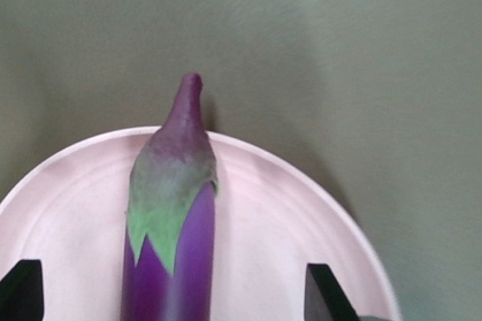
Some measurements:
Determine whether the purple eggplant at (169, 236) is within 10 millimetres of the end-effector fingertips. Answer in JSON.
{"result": false}

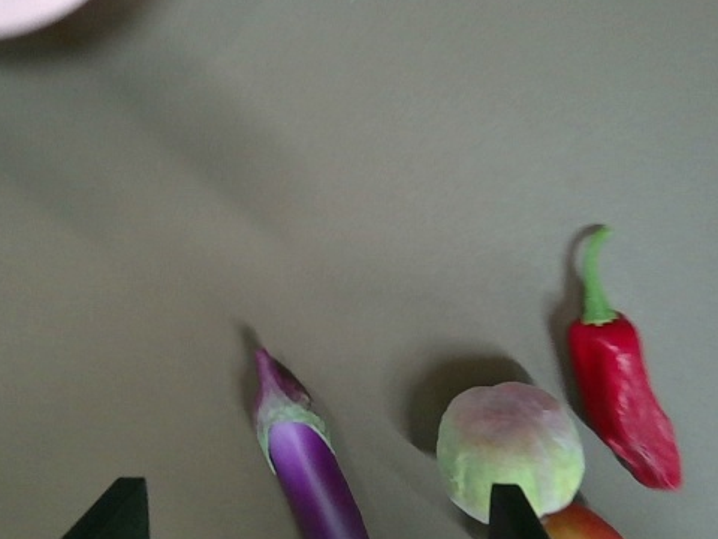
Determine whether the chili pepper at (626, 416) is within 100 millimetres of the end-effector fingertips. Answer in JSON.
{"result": false}

